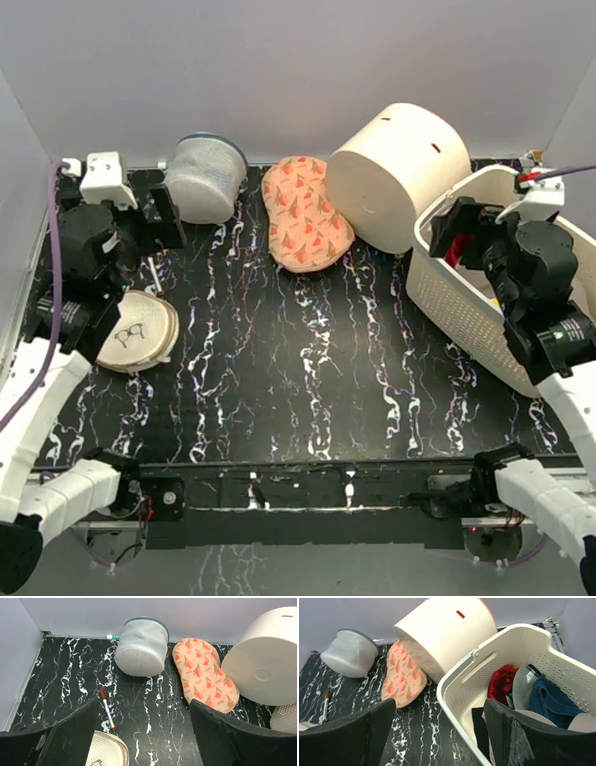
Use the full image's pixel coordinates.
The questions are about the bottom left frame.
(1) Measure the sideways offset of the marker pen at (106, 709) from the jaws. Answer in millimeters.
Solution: The sideways correction needed to align the end effector with the marker pen at (106, 709) is 115 millimeters to the left.
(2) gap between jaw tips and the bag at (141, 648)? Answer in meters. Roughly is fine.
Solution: Measured at the fingertips, my distance to the bag at (141, 648) is 0.28 meters.
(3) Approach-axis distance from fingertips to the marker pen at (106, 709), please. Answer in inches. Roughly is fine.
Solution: Only counting the approach direction, the marker pen at (106, 709) is forward of the fingertip plane by 6 inches.
